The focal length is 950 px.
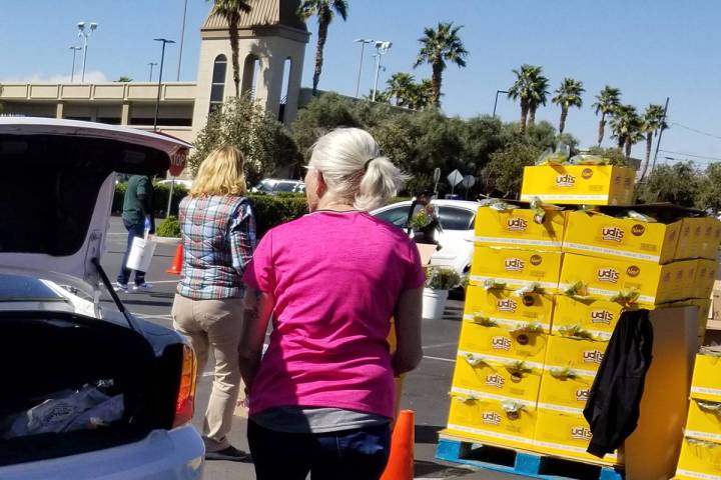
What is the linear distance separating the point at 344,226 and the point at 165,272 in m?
13.8

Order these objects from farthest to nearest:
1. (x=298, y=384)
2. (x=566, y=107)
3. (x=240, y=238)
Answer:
(x=566, y=107) → (x=240, y=238) → (x=298, y=384)

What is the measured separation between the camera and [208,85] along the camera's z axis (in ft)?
167

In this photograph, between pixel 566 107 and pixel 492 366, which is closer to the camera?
pixel 492 366

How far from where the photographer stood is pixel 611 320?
6.07 m

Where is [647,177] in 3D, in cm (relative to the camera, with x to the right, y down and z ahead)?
(2152, -469, 7125)

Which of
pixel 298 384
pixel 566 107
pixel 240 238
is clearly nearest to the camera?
pixel 298 384

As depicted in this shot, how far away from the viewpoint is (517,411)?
6.33 metres

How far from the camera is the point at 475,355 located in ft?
21.1

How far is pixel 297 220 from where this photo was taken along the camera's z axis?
10.3 feet

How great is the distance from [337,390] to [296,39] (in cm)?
4728

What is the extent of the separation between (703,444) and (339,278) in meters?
3.83

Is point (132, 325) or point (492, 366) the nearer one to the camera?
point (132, 325)

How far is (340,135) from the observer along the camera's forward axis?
3.17m

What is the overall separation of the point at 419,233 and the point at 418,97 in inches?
2274

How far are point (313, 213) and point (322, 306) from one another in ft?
1.07

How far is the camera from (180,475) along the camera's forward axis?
310cm

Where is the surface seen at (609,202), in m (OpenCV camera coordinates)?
(1.65, -0.25, 6.30)

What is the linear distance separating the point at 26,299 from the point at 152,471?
38.4 inches

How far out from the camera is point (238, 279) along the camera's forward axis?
564 cm

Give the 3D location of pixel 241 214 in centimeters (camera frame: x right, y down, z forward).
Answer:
(-70, -15, 559)

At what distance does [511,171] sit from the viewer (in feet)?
158

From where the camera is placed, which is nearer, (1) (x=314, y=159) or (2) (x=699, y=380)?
(1) (x=314, y=159)
